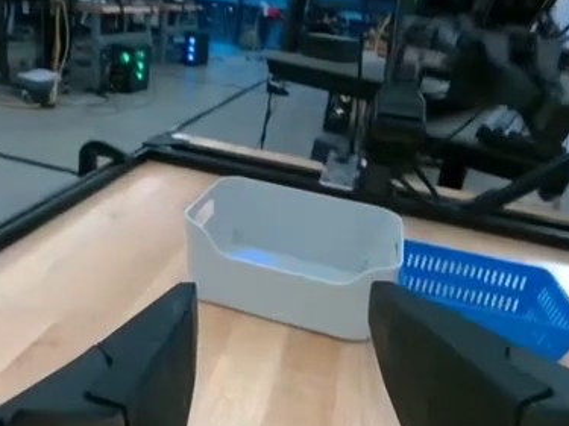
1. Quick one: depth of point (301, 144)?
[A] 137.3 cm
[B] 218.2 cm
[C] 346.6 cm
C
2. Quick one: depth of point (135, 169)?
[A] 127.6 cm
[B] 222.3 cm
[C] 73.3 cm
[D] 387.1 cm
C
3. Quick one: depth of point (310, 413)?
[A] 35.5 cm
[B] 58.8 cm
A
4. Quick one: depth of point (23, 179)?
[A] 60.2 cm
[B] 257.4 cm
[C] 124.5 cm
B
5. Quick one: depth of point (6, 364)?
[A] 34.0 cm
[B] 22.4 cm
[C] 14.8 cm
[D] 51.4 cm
A
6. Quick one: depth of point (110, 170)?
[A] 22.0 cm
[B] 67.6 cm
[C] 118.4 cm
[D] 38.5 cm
B
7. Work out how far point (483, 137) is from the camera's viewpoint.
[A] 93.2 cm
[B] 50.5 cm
A
